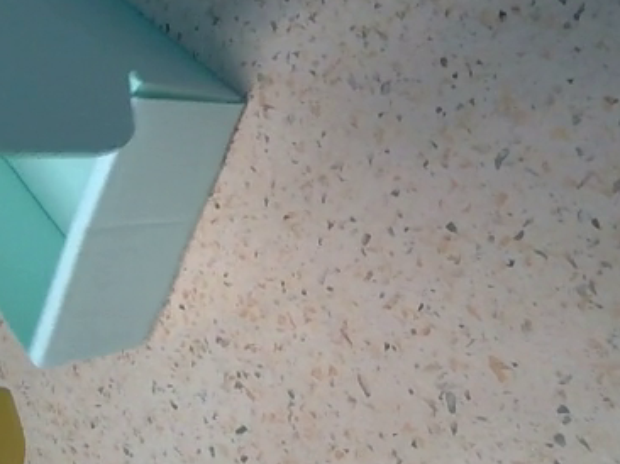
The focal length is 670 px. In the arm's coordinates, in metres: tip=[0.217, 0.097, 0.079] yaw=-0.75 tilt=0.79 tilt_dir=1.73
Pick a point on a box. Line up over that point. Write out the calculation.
Box: at (116, 232)
Going straight down, the gripper lands at: (542, 323)
Error right in the image ≈ -0.117 m
Error up in the image ≈ 0.017 m
Image right, in the arm's axes = (cos(yaw), sin(yaw)) = (cos(-0.75), sin(-0.75)) = (0.732, -0.682)
Image up, in the arm's axes = (-sin(yaw), cos(yaw)) = (0.682, 0.732)
Move = error right × image right + error up × image up = -0.117 × (0.732, -0.682) + 0.017 × (0.682, 0.732) = (-0.074, 0.092) m
Goal = tip + move = (0.217, 0.097) + (-0.074, 0.092) = (0.143, 0.189) m
Length of the move = √((-0.074)² + 0.092²) = 0.118 m
Already lined up (within 0.02 m)? 0.118 ≥ 0.02, so no
